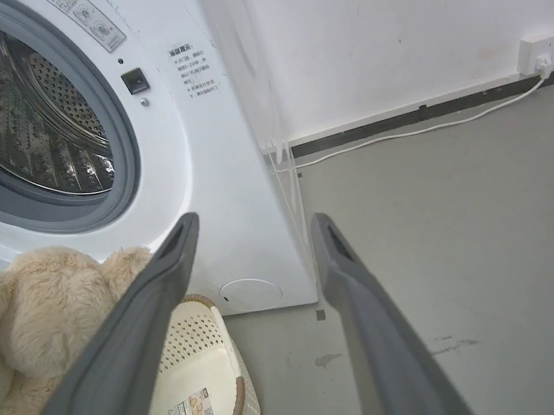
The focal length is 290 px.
**I'm wondering how far the socket at (542, 48) is from the spot at pixel (325, 322). Give it in cm. Use a full sentence.**
The distance of the spot at pixel (325, 322) from the socket at (542, 48) is about 87.0cm.

**Which is the far one, the basket at (202, 351) or the washing machine at (202, 161)? Use a full sentence.**
Comparing how far the basket at (202, 351) and the washing machine at (202, 161) are from the camera, the farther is the basket.

**Depth-wise, how much farther is the spot at pixel (315, 363) than the spot at pixel (174, 276)? Give it in cm. Use a full sentence.**
The spot at pixel (315, 363) is farther from the camera than the spot at pixel (174, 276) by 41.4cm.

**Which one is farther, camera-wise: the socket at (542, 48) or the spot at pixel (517, 323)? Use a full sentence.**
Of the pair the socket at (542, 48) and the spot at pixel (517, 323), the one farther out is the socket at (542, 48).

**What's the range from the camera to the spot at pixel (325, 322)? Give it in cm. Use a full sentence.**
The spot at pixel (325, 322) sits 54.2cm from the camera.

**Estimate depth: the spot at pixel (47, 26). Give it in cm. Use a full sentence.**
Relative to the camera, the spot at pixel (47, 26) sits at a depth of 23.7cm.

**If I drew a straight line from the basket at (202, 351) to the washing machine at (202, 161), how long would it be? Give it in cm. Use a full sentence.**
From the basket at (202, 351) to the washing machine at (202, 161) it is 40.8cm.

